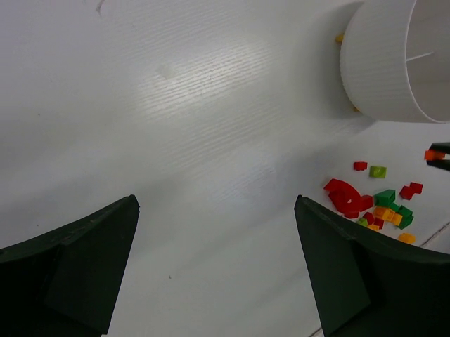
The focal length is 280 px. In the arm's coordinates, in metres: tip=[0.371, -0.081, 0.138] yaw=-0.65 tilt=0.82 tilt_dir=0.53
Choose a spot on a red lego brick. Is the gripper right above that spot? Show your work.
Red lego brick: pixel (358, 165)
Where the gripper would land: (170, 172)
Error right in the image ≈ 0.251 m
Error up in the image ≈ -0.008 m (as if seen from straight overhead; perspective puts the point's pixel above the landing spot)
Image right, in the arm's axes = (cos(yaw), sin(yaw)) = (cos(-0.65), sin(-0.65)) = (0.796, -0.605)
Image up, in the arm's axes = (-sin(yaw), cos(yaw)) = (0.605, 0.796)
Move = error right · image right + error up · image up = 0.251 · (0.796, -0.605) + (-0.008) · (0.605, 0.796) = (0.195, -0.158) m
Target = tip + move = (0.371, -0.081) + (0.195, -0.158) = (0.566, -0.239) m
Distance to move = √(0.195² + (-0.158)²) = 0.251 m
Lined up (within 0.02 m)? 0.251 ≥ 0.02, so no
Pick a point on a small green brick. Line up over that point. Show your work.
Small green brick: pixel (377, 172)
Where the gripper would land: (170, 172)
Error right in the image ≈ 0.284 m
Error up in the image ≈ -0.019 m
Image right, in the arm's axes = (cos(yaw), sin(yaw)) = (cos(-0.65), sin(-0.65)) = (0.796, -0.605)
Image up, in the arm's axes = (-sin(yaw), cos(yaw)) = (0.605, 0.796)
Move = error right · image right + error up · image up = 0.284 · (0.796, -0.605) + (-0.019) · (0.605, 0.796) = (0.215, -0.187) m
Target = tip + move = (0.371, -0.081) + (0.215, -0.187) = (0.586, -0.268) m
Distance to move = √(0.215² + (-0.187)²) = 0.285 m
Lined up before the move (within 0.02 m)? 0.285 ≥ 0.02, so no
